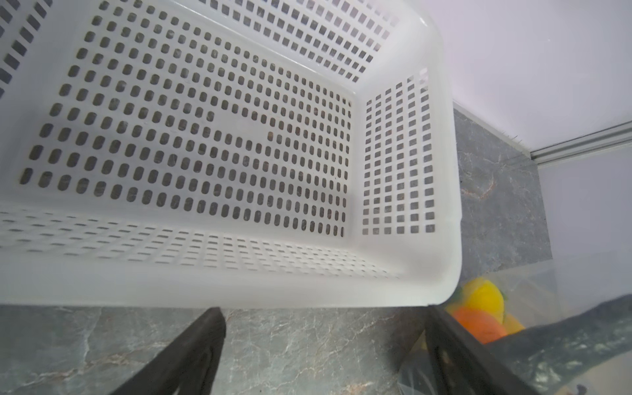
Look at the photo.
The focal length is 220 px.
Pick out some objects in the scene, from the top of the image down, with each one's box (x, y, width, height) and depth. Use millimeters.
1. white plastic basket: [0, 0, 461, 307]; 217 mm
2. yellow fruit: [462, 277, 42, 47]; 249 mm

